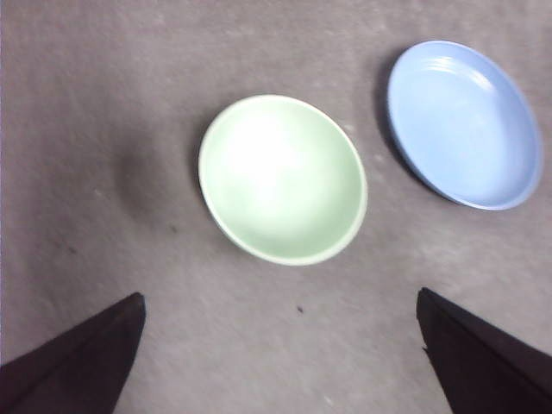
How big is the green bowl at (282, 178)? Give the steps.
Real size ≈ 14.0 cm
Edges: (232, 104), (333, 256)
Size in pixels = sqrt((333 - 232)^2 + (256 - 104)^2) = 182 px
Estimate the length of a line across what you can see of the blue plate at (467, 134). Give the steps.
Real size ≈ 20.3 cm
Edges: (407, 51), (520, 202)
Size in pixels = sqrt((520 - 407)^2 + (202 - 51)^2) = 189 px
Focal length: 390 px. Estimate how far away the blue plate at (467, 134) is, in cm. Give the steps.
Depth = focal length * real size / size in pixels = 390 * 20.3 / 189 = 41.9 cm
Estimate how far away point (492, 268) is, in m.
0.416
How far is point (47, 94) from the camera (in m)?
0.315
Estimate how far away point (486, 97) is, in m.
0.469
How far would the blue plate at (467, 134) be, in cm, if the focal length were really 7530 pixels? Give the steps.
Depth = focal length * real size / size in pixels = 7530 * 20.3 / 189 = 808.8 cm
